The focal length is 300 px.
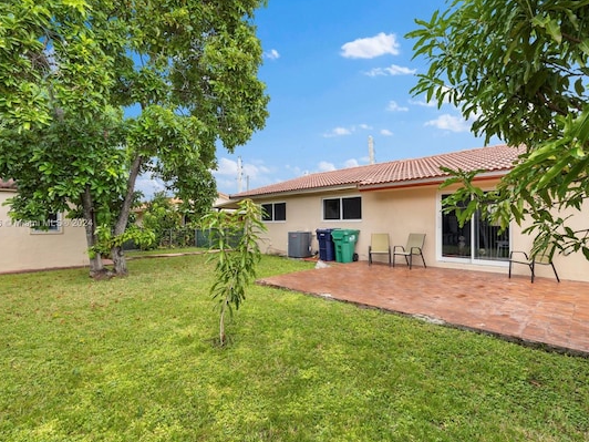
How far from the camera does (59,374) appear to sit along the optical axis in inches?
138

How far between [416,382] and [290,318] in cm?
244

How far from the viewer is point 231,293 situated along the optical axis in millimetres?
4022

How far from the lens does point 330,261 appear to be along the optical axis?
38.7 feet

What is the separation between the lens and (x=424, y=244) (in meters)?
9.90

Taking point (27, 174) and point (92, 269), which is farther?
point (92, 269)

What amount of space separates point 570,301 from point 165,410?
22.7 feet

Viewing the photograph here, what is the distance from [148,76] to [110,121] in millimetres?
2056

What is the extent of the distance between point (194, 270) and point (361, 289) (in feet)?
20.1

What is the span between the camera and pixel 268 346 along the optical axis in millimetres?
4066

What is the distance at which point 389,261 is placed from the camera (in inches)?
417

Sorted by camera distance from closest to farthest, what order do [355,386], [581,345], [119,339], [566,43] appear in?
[566,43], [355,386], [581,345], [119,339]

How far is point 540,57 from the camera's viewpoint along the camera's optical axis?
60.1 inches

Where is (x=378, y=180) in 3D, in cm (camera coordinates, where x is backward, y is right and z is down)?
(-1062, 304, -147)

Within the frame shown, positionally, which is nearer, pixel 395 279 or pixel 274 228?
pixel 395 279

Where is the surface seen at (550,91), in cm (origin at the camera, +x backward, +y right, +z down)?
(-177, 157, -79)

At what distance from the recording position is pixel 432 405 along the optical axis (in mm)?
2687

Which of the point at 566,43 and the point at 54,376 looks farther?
the point at 54,376

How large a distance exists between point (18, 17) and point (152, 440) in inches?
310

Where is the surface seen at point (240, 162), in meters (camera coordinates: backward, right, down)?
(-33.61, -5.95, -6.55)

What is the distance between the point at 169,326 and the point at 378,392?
11.5 feet

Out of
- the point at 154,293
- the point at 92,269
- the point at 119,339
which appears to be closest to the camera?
the point at 119,339

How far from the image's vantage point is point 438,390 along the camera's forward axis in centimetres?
292
